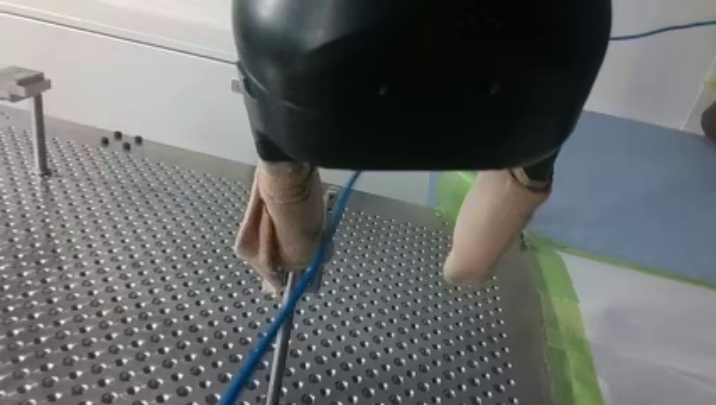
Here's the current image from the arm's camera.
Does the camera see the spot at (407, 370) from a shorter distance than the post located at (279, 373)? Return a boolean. False
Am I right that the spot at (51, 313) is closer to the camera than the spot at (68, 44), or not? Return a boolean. True
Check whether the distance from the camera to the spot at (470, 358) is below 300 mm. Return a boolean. False
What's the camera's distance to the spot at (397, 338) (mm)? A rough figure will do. Roughly 435 mm
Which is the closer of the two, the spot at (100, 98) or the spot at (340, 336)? The spot at (340, 336)
